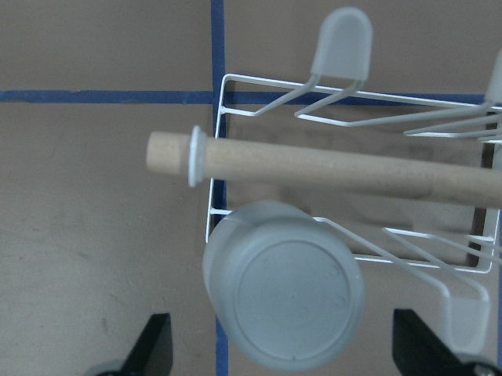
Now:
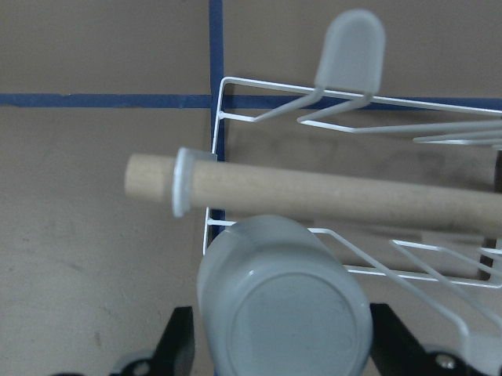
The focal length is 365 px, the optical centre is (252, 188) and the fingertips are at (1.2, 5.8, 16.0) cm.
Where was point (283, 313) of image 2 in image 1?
[283, 277]
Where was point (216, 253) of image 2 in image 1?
[220, 233]
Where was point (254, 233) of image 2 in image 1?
[256, 212]
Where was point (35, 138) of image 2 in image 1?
[45, 132]
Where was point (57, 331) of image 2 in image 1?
[65, 317]
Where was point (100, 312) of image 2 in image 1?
[107, 299]
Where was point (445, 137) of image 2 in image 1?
[433, 129]
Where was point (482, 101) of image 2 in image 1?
[468, 96]
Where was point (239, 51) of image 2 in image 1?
[239, 50]
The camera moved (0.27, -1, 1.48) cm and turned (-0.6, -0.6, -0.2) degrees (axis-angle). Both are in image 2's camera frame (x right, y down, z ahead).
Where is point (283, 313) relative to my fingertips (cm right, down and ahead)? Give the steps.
Match in image 1: (283, 277)
Lens distortion: small
With the camera's turn undone = (283, 277) rotated by (0.6, 0.6, 0.2) degrees = (286, 273)
Shift in y = 273 - 313 = -40 px
Pixels from centre = 273 - 188 = 85 px
Depth = (focal length * move down - pixels from centre * move ahead) / shift = (365 * (-1) - 85 * 1.48) / (-40) = (-365 - 125.8) / (-40) = -490.8 / (-40) = 12.3 cm
Right of the camera = (x - centre x) * depth / focal length = (283 - 252) * 12.3 / 365 = 1.0 cm
Down from the camera = (y - centre y) * depth / focal length = (313 - 188) * 12.3 / 365 = 4.2 cm
Offset = (right, down, depth) - fingertips = (1.0, 4.2, 12.3) - (1.2, 5.8, 16.0) = (-0.2, -1.6, -3.7) cm
Between the fingers? no
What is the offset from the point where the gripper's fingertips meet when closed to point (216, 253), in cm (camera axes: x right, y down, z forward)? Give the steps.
Match in image 1: (220, 233)
Lens distortion: small
With the camera's turn undone = (220, 233) rotated by (0.6, 0.6, 0.2) degrees = (224, 229)
Shift in y = 229 - 253 = -24 px
Pixels from centre = 229 - 188 = 41 px
Depth = (focal length * move down - pixels from centre * move ahead) / shift = (365 * (-1) - 41 * 1.48) / (-24) = (-365 - 60.68) / (-24) = -425.68 / (-24) = 17.7 cm
Right of the camera = (x - centre x) * depth / focal length = (216 - 252) * 17.7 / 365 = -1.7 cm
Down from the camera = (y - centre y) * depth / focal length = (253 - 188) * 17.7 / 365 = 3.2 cm
Offset = (right, down, depth) - fingertips = (-1.7, 3.2, 17.7) - (1.2, 5.8, 16.0) = (-2.9, -2.6, 1.7) cm
Between the fingers? no
